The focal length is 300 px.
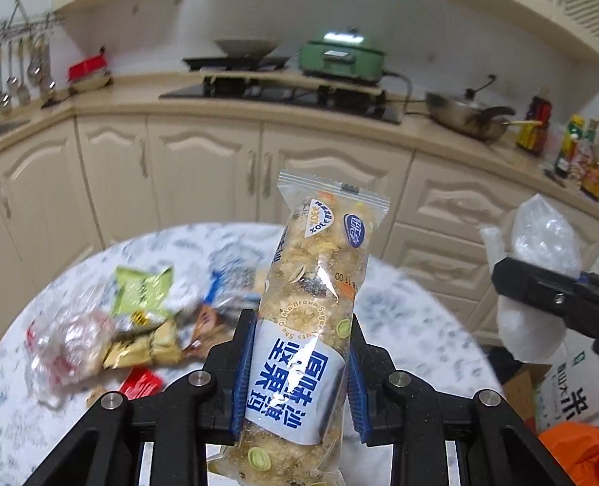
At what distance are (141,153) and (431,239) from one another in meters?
1.063

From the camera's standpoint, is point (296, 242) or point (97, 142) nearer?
point (296, 242)

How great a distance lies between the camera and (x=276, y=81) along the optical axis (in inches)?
35.74

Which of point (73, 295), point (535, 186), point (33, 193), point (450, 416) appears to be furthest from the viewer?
point (33, 193)

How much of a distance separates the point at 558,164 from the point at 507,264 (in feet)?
3.687

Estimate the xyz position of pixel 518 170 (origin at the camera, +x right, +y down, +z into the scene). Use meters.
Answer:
(0.627, -0.211, 0.722)

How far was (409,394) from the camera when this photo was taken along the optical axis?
7.0cm

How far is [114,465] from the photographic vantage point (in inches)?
1.85

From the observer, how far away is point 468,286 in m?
0.987

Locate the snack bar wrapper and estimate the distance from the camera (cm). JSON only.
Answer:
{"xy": [308, 318], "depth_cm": 10.4}

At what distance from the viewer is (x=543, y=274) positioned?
0.099 meters

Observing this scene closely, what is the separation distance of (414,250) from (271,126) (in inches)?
23.05

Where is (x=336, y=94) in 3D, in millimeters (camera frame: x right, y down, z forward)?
(126, -513, 996)

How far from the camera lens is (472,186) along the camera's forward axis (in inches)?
31.30

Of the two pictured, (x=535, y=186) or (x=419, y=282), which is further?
(x=419, y=282)

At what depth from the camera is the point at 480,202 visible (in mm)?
813

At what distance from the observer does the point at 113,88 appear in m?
1.273

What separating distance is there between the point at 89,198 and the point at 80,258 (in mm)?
293
